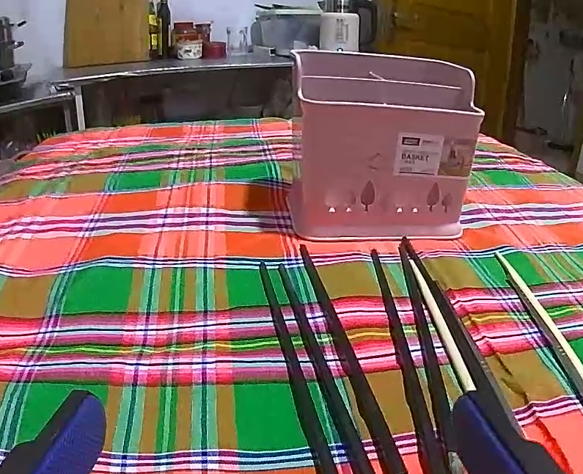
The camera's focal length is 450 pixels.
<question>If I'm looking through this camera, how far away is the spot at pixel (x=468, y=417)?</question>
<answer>97 mm</answer>
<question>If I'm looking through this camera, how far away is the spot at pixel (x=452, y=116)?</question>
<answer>322 mm</answer>
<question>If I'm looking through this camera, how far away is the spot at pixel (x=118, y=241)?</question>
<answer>334 mm</answer>
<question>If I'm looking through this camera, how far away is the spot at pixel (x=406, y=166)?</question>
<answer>341 mm</answer>
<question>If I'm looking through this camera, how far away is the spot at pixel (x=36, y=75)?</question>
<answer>1438 mm</answer>
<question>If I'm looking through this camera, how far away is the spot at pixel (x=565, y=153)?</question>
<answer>3304 mm</answer>
